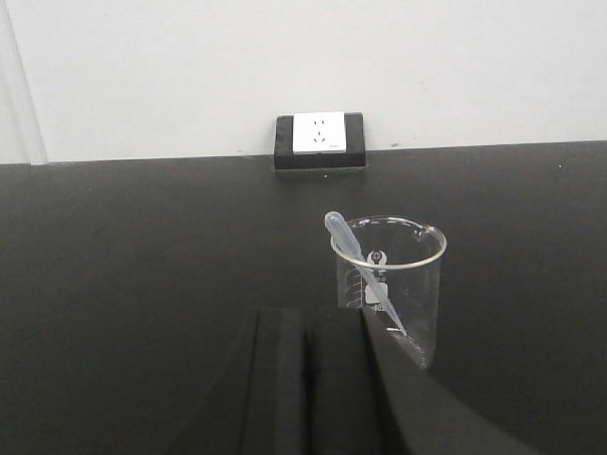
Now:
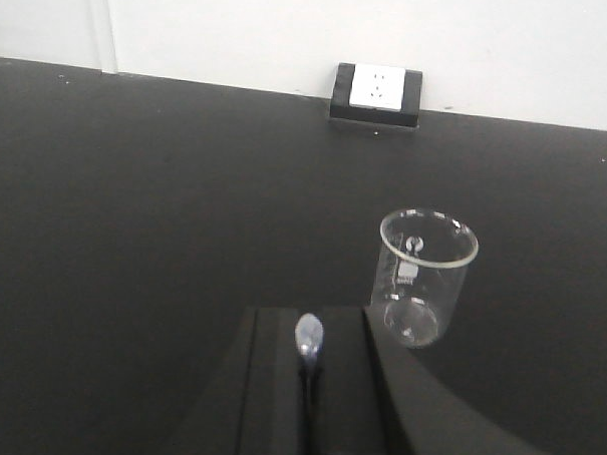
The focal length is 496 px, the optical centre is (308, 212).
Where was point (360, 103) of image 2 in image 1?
[304, 150]
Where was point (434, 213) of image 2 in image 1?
[391, 219]
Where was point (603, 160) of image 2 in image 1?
[561, 167]
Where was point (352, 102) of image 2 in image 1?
[296, 150]
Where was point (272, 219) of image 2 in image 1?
[218, 272]
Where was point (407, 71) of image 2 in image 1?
[346, 114]
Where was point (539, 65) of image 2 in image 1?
[474, 89]
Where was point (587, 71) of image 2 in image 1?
[522, 87]
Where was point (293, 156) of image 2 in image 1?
[239, 209]
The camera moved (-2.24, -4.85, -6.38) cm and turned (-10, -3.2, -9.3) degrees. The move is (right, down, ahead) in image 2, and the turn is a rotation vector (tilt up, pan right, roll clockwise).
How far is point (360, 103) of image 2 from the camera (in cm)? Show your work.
Same point in image 1: (304, 150)
Lens distortion: small
Corrected for the turn = (304, 150) rotated by (10, 3.2, 9.3) degrees = (350, 62)
Disparity in y = 62 - 103 = -41 px
Pixels from centre = 62 - 212 = -150 px
Depth = (focal length × move down - pixels from centre × move ahead) / disparity = (496 × (-4.85) - (-150) × (-6.38)) / (-41) = (-2405.6 - 957) / (-41) = -3362.6 / (-41) = 82.0 cm
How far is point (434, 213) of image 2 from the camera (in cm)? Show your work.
Same point in image 1: (391, 219)
Lens distortion: small
Corrected for the turn = (391, 219) rotated by (10, 3.2, 9.3) degrees = (426, 148)
Disparity in y = 148 - 213 = -65 px
Pixels from centre = 148 - 212 = -64 px
Depth = (focal length × move down - pixels from centre × move ahead) / disparity = (496 × (-4.85) - (-64) × (-6.38)) / (-65) = (-2405.6 - 408.32) / (-65) = -2813.92 / (-65) = 43.3 cm
